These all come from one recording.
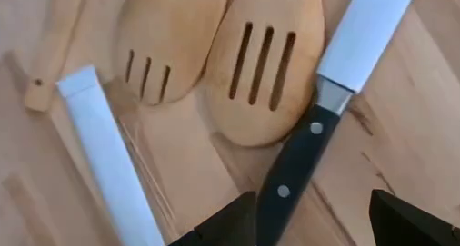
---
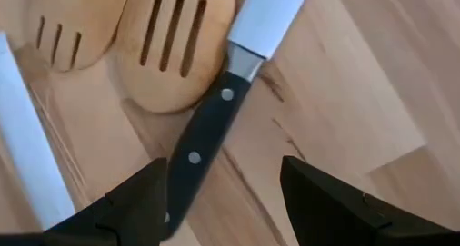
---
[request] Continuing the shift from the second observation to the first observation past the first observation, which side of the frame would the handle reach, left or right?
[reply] Right
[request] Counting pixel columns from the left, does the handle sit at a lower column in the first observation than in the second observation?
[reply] No
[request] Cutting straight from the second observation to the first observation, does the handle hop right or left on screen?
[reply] Right
